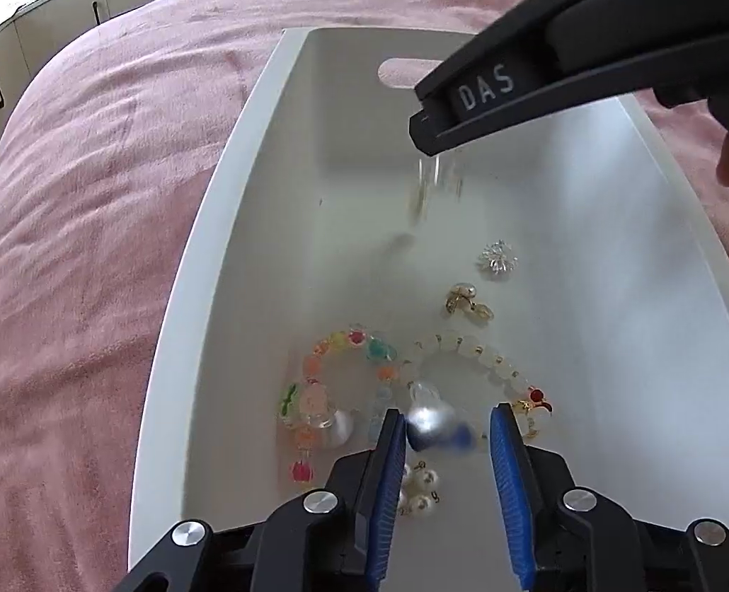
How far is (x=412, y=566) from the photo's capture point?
15.4 cm

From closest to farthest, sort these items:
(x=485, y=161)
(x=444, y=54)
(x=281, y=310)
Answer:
1. (x=281, y=310)
2. (x=444, y=54)
3. (x=485, y=161)

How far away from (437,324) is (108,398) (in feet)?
0.57

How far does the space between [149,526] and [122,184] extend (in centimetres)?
26.6

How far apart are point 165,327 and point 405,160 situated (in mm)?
207

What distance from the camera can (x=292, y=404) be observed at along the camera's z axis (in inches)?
6.99

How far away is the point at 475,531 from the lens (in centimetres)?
16.1

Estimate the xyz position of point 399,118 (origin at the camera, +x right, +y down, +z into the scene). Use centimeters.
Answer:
(1.8, -10.8, 25.0)

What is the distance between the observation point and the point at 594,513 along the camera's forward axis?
0.203 ft

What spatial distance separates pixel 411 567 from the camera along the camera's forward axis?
15.3 centimetres

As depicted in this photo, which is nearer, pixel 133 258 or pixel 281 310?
pixel 281 310

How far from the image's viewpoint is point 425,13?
431mm

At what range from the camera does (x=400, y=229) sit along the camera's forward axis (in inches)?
9.93

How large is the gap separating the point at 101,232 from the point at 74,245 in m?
0.02

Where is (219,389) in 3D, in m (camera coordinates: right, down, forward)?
(-0.039, 0.024, 0.110)

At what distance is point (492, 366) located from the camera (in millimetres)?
201

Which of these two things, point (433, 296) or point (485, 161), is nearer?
point (433, 296)

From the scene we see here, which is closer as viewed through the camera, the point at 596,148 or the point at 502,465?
the point at 502,465

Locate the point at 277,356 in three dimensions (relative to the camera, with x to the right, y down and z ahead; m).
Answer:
(-0.036, 0.024, 0.176)

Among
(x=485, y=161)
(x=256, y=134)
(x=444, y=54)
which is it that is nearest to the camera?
(x=256, y=134)

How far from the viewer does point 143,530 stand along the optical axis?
3.02 inches

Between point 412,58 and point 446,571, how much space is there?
0.26m

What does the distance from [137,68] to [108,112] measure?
0.260ft
